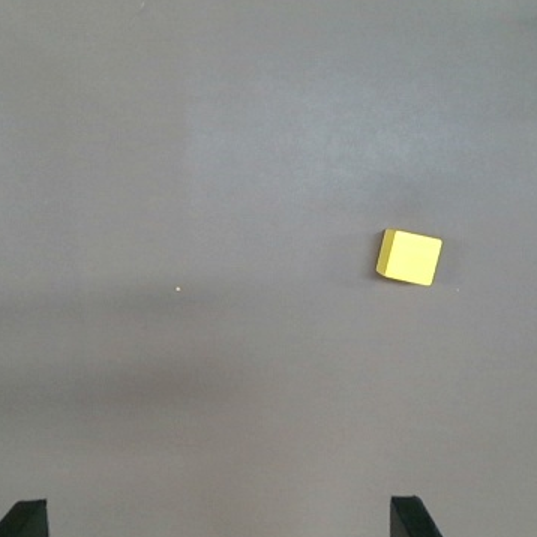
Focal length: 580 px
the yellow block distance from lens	24 inches.
